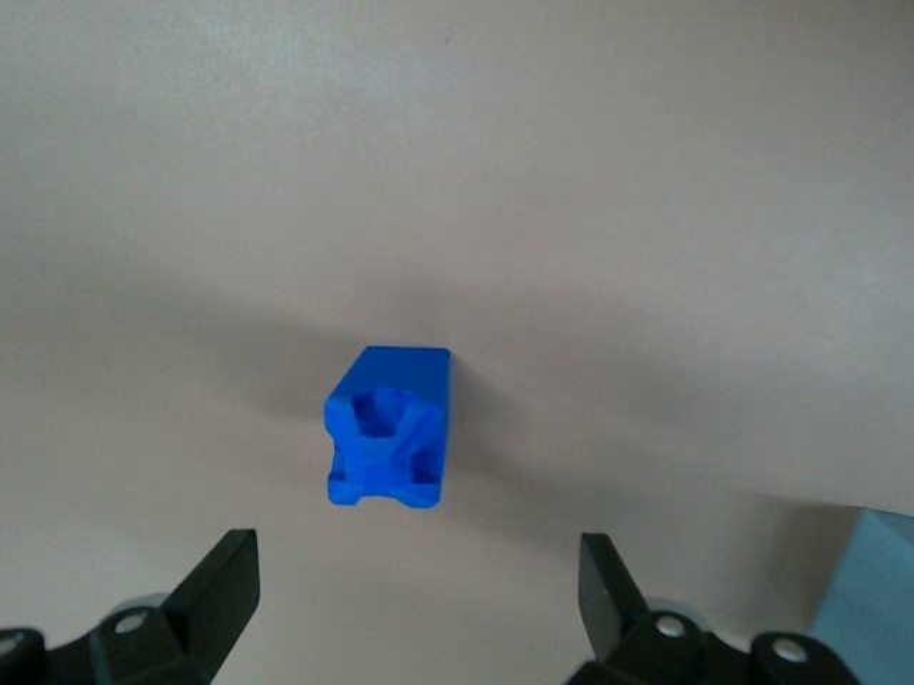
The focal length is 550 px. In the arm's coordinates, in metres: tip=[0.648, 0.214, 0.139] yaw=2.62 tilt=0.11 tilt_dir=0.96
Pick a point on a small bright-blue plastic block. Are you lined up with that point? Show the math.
Small bright-blue plastic block: at (389, 407)
Where the gripper would land: (440, 439)
Gap right in the image ≈ -0.020 m
Gap up in the image ≈ 0.014 m
Image right, in the arm's axes = (cos(yaw), sin(yaw)) = (cos(2.62), sin(2.62)) = (-0.867, 0.498)
Image up, in the arm's axes = (-sin(yaw), cos(yaw)) = (-0.498, -0.867)
Move = gap right * image right + gap up * image up = -0.020 * (-0.867, 0.498) + 0.014 * (-0.498, -0.867) = (0.010, -0.022) m
Goal = tip + move = (0.648, 0.214) + (0.010, -0.022) = (0.658, 0.192) m
Distance to move = sqrt(0.010^2 + (-0.022)^2) = 0.024 m
Lined up (within 0.02 m)? 0.024 >= 0.02, so no
